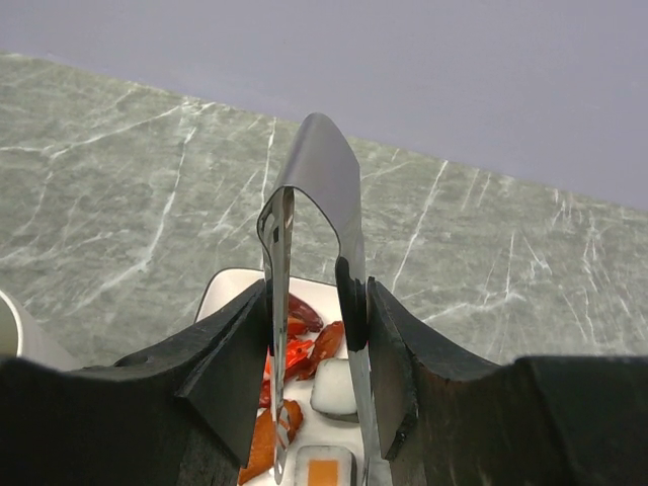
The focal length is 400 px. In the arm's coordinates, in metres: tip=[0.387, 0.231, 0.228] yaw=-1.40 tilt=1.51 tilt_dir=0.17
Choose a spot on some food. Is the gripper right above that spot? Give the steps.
Food: pixel (331, 395)
Spot straight below the gripper: (289, 414)
Offset right in the picture: about 0.030 m
Offset up in the picture: about 0.010 m
Picture right, in the arm's axes = (cos(yaw), sin(yaw)) = (cos(-1.40), sin(-1.40)) = (0.170, -0.985)
Picture up, in the arm's axes = (-sin(yaw), cos(yaw)) = (0.985, 0.170)
Move = offset right * picture right + offset up * picture up = 0.030 * (0.170, -0.985) + 0.010 * (0.985, 0.170) = (0.015, -0.028) m
Target = tip + move = (0.387, 0.231) + (0.015, -0.028) = (0.402, 0.203) m
Length of the move = sqrt(0.015^2 + (-0.028)^2) = 0.032 m
Lined up (within 0.02 m)? 0.032 >= 0.02, so no
